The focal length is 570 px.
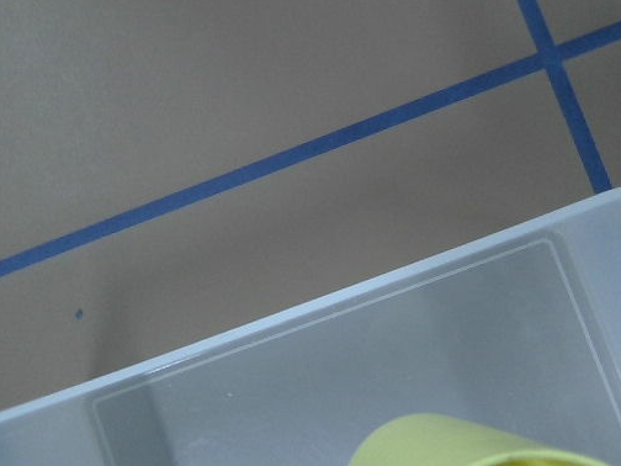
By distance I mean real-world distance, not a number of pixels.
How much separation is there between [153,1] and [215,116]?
82mm

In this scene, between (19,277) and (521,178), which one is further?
(19,277)

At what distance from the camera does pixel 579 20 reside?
0.32m

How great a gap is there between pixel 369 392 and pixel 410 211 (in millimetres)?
108

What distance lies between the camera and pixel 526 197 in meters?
0.32

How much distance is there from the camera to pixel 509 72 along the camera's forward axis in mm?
328

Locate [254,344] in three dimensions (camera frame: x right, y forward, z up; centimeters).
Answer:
(-3.3, 33.9, -6.6)

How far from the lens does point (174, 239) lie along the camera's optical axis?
1.146 ft

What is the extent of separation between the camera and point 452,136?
1.084ft

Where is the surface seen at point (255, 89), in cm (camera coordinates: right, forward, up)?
(-3.3, 34.6, 8.6)

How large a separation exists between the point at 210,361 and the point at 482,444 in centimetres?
21.2

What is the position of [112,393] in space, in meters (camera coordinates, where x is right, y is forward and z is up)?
(-0.121, 0.348, -0.098)

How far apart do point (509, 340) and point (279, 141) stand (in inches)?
6.91

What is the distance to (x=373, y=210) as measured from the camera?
0.34 metres

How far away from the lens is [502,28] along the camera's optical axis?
32.9cm

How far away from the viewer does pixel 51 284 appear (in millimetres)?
358

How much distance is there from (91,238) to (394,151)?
0.19 metres

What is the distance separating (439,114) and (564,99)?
69 millimetres

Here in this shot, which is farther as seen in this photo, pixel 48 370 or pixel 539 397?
pixel 48 370

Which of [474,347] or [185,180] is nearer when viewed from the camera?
[474,347]

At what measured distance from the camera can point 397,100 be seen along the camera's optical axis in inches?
13.19
